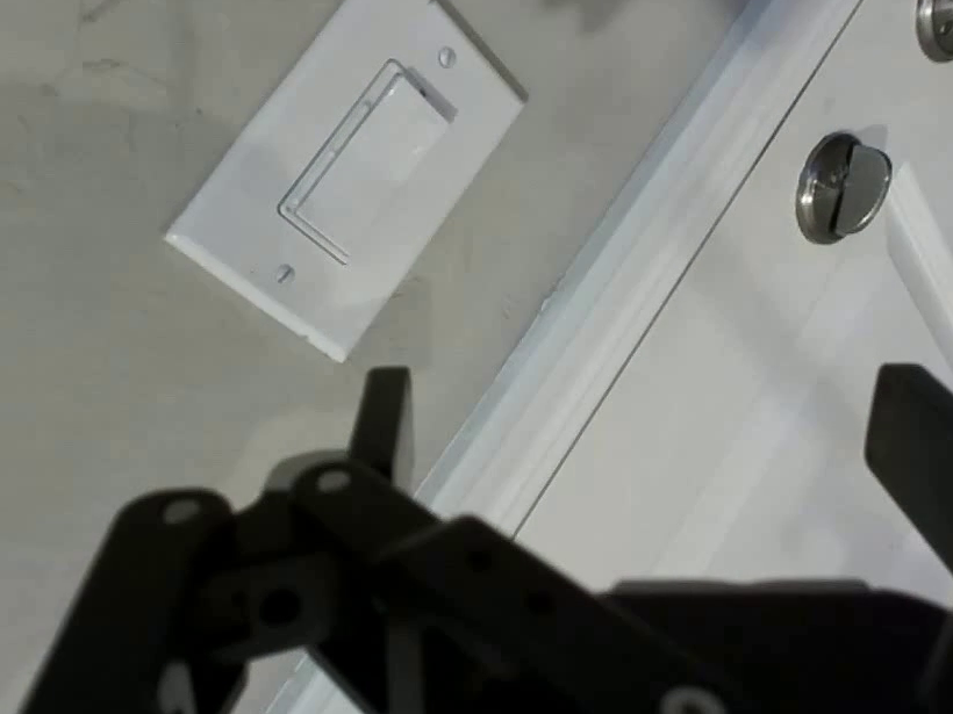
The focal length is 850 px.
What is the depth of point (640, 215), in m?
0.372
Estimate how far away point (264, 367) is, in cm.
29.8
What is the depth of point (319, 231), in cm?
29.1
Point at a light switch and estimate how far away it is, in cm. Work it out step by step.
Position in the image: (360, 170)
Edge pixels: (315, 241), (428, 88)
Span in the image = √((428 - 315)² + (241 - 88)²) = 190 px
Real span ≈ 6.7 cm
Distance from the camera = focal length × real span / span in the image = 850 × 6.7 / 190 = 30.0 cm
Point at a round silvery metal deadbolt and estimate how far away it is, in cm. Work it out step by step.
Position in the image: (846, 170)
Edge pixels: (814, 242), (863, 143)
Span in the image = √((863 - 814)² + (242 - 143)²) = 110 px
Real span ≈ 5.9 cm
Distance from the camera = focal length × real span / span in the image = 850 × 5.9 / 110 = 45.6 cm
